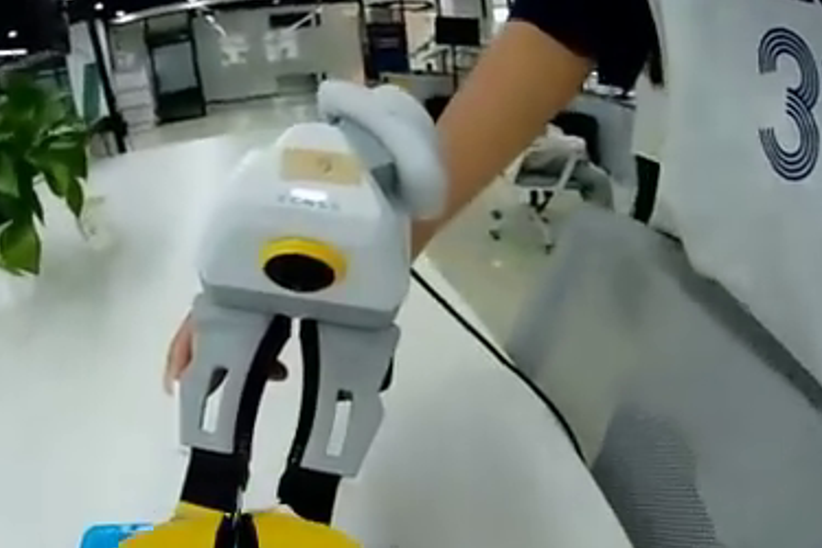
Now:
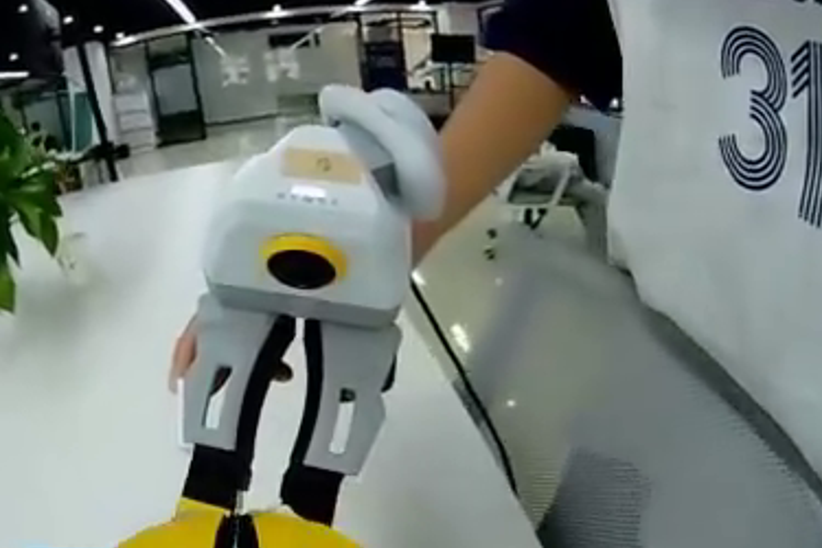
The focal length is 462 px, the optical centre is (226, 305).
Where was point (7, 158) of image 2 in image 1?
[32, 117]
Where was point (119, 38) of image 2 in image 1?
[119, 16]
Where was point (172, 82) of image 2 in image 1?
[171, 60]
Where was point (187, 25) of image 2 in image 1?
[188, 3]
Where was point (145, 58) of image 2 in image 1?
[144, 36]
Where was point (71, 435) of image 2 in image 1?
[109, 400]
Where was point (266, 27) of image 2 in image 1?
[267, 6]
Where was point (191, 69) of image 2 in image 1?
[191, 47]
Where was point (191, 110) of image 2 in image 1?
[191, 88]
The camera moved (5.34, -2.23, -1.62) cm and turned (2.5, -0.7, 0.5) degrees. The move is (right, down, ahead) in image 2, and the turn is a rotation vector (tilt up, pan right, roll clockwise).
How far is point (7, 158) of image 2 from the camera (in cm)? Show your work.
Same point in image 1: (32, 117)
Lens distortion: too large to triangulate
Depth by eye ≈ 59.4 cm
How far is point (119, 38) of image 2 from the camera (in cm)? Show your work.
Same point in image 1: (119, 16)
Lens distortion: too large to triangulate
Depth by eye ≈ 522.5 cm
